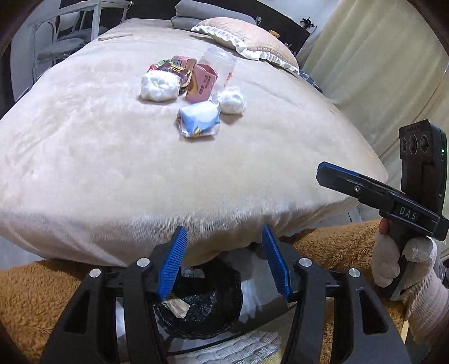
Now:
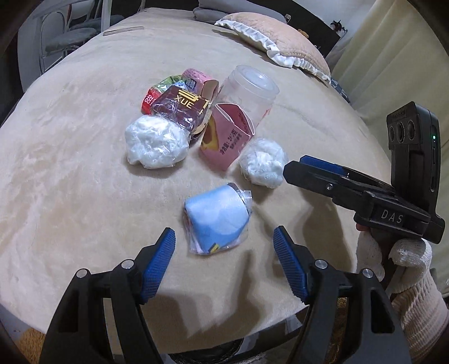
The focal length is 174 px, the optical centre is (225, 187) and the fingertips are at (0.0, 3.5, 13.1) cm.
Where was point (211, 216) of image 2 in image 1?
[195, 111]
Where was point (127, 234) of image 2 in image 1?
[140, 130]
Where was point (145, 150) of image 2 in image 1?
[153, 86]
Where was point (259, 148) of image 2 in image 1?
[225, 89]
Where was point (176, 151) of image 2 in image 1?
[172, 87]
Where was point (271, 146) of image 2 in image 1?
[232, 88]
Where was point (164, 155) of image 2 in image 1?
[165, 89]
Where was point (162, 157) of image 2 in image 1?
[164, 91]
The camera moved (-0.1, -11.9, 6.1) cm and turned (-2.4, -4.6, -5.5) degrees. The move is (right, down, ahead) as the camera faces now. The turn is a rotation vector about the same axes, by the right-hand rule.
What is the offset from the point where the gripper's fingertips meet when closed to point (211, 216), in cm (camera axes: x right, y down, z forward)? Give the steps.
Match in image 1: (195, 111)
Lens distortion: too large to triangulate
Estimated depth ≈ 12.3 cm
Right of the camera = (x − centre x) × depth / focal length = (211 − 225) × 12.3 / 174 = -1.0 cm
Down from the camera = (y − centre y) × depth / focal length = (216 − 187) × 12.3 / 174 = 2.1 cm
Offset = (right, down, depth) − fingertips = (-1.0, 2.1, 12.3) − (0.0, 3.5, 13.1) = (-1.0, -1.4, -0.8) cm
Between the fingers? maybe
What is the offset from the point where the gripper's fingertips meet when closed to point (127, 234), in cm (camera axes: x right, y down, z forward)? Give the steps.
Match in image 1: (140, 130)
Lens distortion: too large to triangulate
Estimated depth ≈ 11.6 cm
Right of the camera ≈ -7.6 cm
Down from the camera ≈ 3.7 cm
Offset = (right, down, depth) − fingertips = (-7.6, 3.7, 11.6) − (0.0, 3.5, 13.1) = (-7.6, 0.2, -1.5) cm
Between the fingers? no
